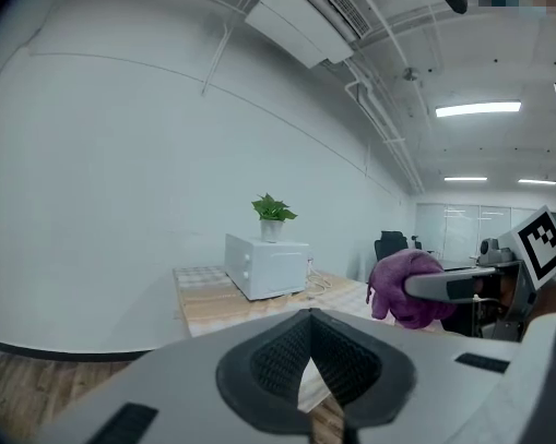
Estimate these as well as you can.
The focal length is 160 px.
[request] distance camera pixel (308, 93)
[reply] Measured from the camera, pixel (308, 93) is 1.76 metres away.
[request] Answer this for the image: pixel (330, 243) closer to the camera than pixel (444, 150)?
[reply] yep
[request] Camera-to-pixel (248, 138) range?
[reply] The scene depth at pixel (248, 138) is 1.37 metres.
[request] How far is pixel (203, 266) from where the picture was taken?
[reply] Pixel (203, 266) appears at a camera distance of 1.20 metres.
[request] Range to pixel (439, 236)?
[reply] The camera's distance to pixel (439, 236) comes out to 4.08 metres.
[request] Checking: how far is pixel (444, 150) from pixel (330, 243)?
[reply] Between pixel (444, 150) and pixel (330, 243), the distance is 4.75 metres.
[request] What distance is pixel (346, 243) from the camera at?
[reply] Pixel (346, 243) sits 2.38 metres from the camera.
